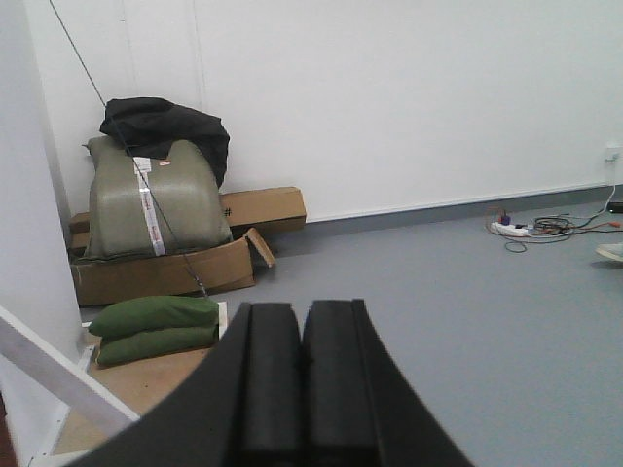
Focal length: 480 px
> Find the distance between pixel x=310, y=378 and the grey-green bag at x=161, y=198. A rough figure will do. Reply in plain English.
A string stretched from pixel x=310, y=378 to the grey-green bag at x=161, y=198 would measure 214 centimeters.
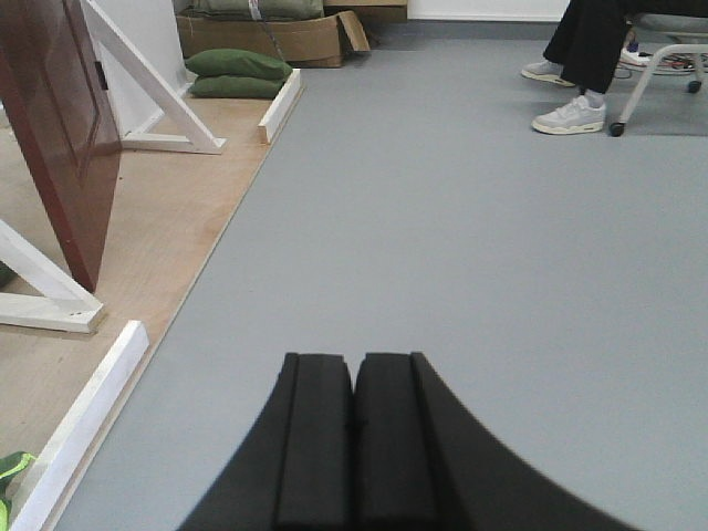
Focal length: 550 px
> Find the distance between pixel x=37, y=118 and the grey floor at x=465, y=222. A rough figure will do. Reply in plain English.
A string stretched from pixel x=37, y=118 to the grey floor at x=465, y=222 would measure 119 centimeters.
